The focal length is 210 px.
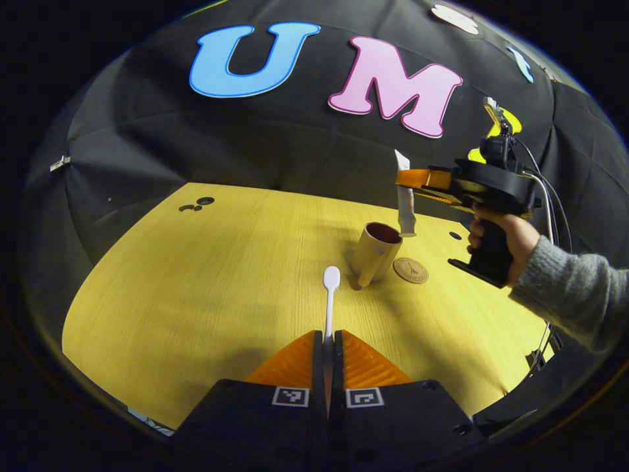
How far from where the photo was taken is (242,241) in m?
0.428

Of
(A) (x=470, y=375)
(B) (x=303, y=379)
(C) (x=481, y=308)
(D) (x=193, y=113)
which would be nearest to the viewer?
(B) (x=303, y=379)

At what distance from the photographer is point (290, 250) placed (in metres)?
0.434

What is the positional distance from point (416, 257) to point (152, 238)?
638 millimetres

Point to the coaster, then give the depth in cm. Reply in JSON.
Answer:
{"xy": [411, 270], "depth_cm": 43.4}

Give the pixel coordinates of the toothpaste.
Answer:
(405, 203)

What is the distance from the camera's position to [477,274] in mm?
171

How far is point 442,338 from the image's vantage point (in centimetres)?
27.8

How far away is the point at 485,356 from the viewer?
0.228m

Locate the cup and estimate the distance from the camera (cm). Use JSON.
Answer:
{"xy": [376, 252], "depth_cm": 31.3}

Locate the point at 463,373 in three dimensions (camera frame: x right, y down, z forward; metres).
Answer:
(0.242, 0.262, 0.205)

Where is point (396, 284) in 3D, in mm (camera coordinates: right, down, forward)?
(165, 111, 392)

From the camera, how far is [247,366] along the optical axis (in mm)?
209

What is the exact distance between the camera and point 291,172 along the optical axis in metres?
0.603

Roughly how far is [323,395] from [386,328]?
27.4 cm

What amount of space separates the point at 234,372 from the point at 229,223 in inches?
14.79

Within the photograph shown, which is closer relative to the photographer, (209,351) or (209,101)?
(209,351)

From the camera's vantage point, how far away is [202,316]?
25.7cm

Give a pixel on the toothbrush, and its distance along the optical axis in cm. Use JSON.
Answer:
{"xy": [330, 298], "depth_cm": 16.0}

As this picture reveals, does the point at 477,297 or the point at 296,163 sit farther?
the point at 296,163

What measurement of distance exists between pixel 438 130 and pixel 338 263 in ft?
1.782
